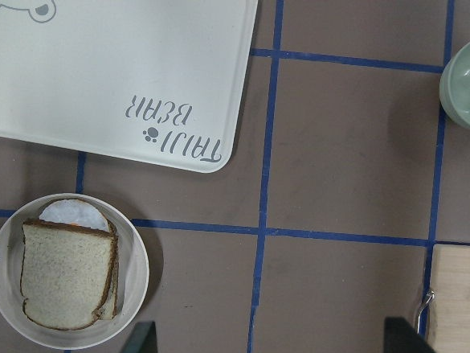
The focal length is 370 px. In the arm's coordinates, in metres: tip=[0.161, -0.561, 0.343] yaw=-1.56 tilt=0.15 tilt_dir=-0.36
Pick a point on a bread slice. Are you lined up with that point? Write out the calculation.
Bread slice: pixel (70, 259)
Spot straight below the gripper: (236, 244)
Error right in the image ≈ -0.204 m
Error up in the image ≈ -0.009 m
Image right, in the arm's axes = (cos(yaw), sin(yaw)) = (cos(-1.56), sin(-1.56)) = (0.011, -1.000)
Image up, in the arm's axes = (-sin(yaw), cos(yaw)) = (1.000, 0.011)
Move = error right × image right + error up × image up = -0.204 × (0.011, -1.000) + (-0.009) × (1.000, 0.011) = (-0.011, 0.204) m
Target = tip + move = (0.161, -0.561) + (-0.011, 0.204) = (0.150, -0.357) m
Length of the move = √((-0.011)² + 0.204²) = 0.204 m
Lined up (within 0.02 m)? 0.204 ≥ 0.02, so no
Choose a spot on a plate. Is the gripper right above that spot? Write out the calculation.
Plate: pixel (134, 265)
Spot straight below the gripper: (236, 244)
Error right in the image ≈ -0.136 m
Error up in the image ≈ -0.025 m
Image right, in the arm's axes = (cos(yaw), sin(yaw)) = (cos(-1.56), sin(-1.56)) = (0.011, -1.000)
Image up, in the arm's axes = (-sin(yaw), cos(yaw)) = (1.000, 0.011)
Move = error right × image right + error up × image up = -0.136 × (0.011, -1.000) + (-0.025) × (1.000, 0.011) = (-0.026, 0.136) m
Target = tip + move = (0.161, -0.561) + (-0.026, 0.136) = (0.135, -0.425) m
Length of the move = √((-0.026)² + 0.136²) = 0.138 m
Lined up (within 0.02 m)? 0.138 ≥ 0.02, so no
